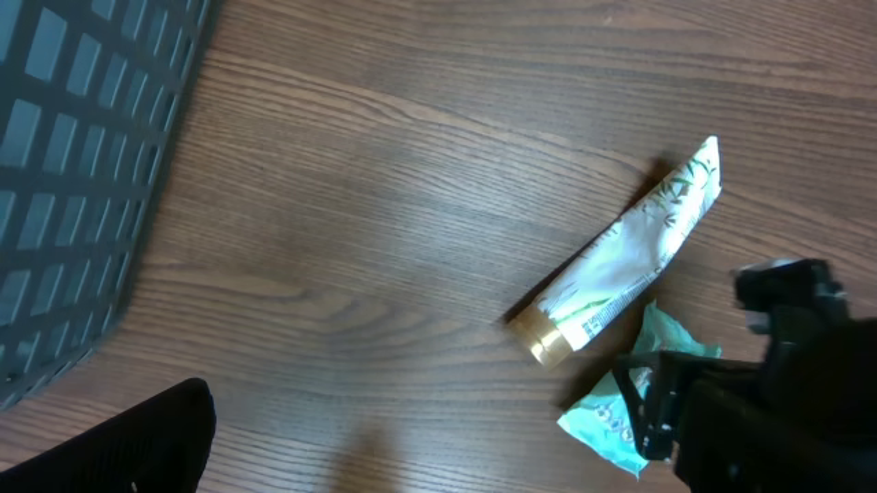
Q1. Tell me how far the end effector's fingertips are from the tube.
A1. Close to 0.280 m.

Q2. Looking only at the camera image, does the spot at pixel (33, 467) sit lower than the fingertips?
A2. Yes.

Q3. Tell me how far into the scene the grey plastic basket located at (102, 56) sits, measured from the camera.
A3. 0.214 m from the camera.

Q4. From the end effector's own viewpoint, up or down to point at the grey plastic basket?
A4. Shift up.

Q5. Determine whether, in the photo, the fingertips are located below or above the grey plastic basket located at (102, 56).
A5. In the photo, the fingertips are below the grey plastic basket located at (102, 56).

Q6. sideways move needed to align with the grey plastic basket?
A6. Roughly 0.164 m to the left for the grey plastic basket.

